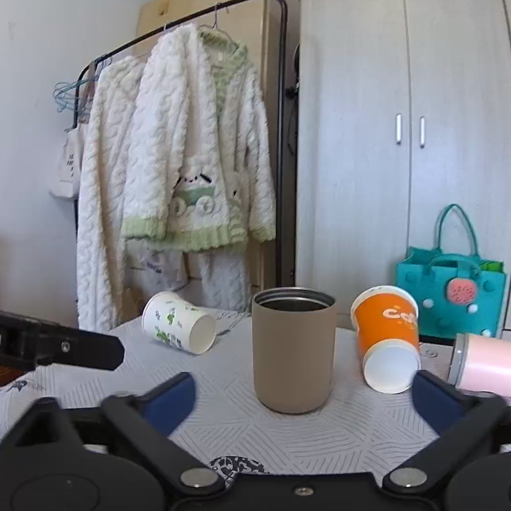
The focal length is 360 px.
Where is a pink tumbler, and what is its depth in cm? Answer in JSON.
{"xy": [505, 368], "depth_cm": 31.6}
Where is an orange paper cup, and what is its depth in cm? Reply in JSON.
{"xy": [383, 315], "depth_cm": 39.1}
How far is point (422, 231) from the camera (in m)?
1.015
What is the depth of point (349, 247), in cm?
108.7
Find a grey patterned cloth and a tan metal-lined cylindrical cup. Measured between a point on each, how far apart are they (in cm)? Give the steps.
Grey patterned cloth: at (363, 430), depth ≈ 29.1 cm
Tan metal-lined cylindrical cup: at (294, 321), depth ≈ 28.3 cm
Difference in the image plane ≈ 11.4 cm
Depth difference = 29.1 − 28.3 = 0.8 cm
Straight-line distance = √(difference in the image plane² + depth difference²) = √(11.4² + 0.8²) = 11.4 cm
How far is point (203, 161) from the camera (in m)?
0.817
